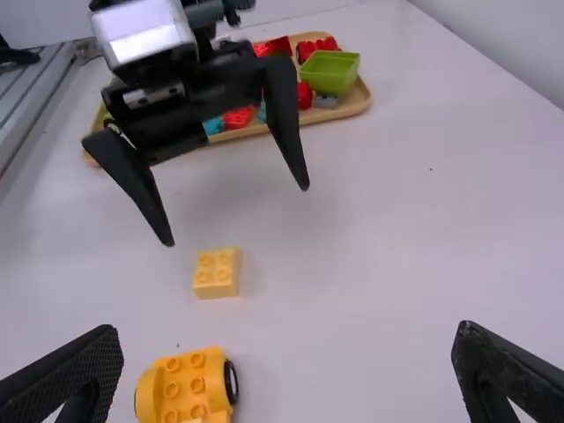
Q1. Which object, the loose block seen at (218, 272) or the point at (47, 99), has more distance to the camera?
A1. the point at (47, 99)

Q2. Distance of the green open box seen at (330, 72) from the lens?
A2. 45.7 centimeters

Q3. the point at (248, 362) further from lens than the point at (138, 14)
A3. yes

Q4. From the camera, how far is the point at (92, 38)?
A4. 66.9 centimeters

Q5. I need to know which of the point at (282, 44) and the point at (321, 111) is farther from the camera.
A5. the point at (282, 44)

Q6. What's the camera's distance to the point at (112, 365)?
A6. 9.1 centimeters

